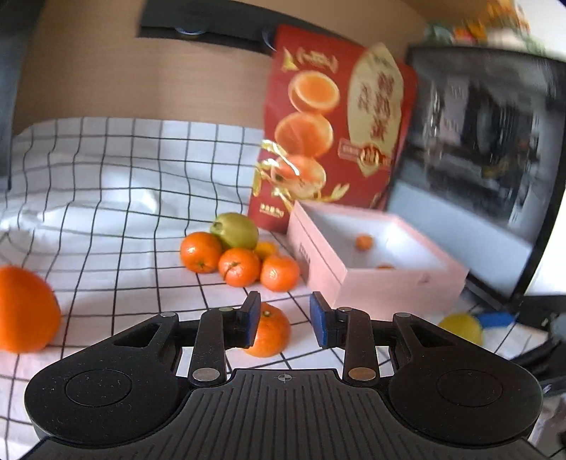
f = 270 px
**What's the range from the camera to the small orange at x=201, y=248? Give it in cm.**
28.0 centimeters

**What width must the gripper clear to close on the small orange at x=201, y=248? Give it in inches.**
1.8 inches

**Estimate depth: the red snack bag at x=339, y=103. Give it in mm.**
374 millimeters

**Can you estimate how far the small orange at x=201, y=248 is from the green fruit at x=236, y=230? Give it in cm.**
5.0 centimeters

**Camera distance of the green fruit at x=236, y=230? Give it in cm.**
31.2 centimeters

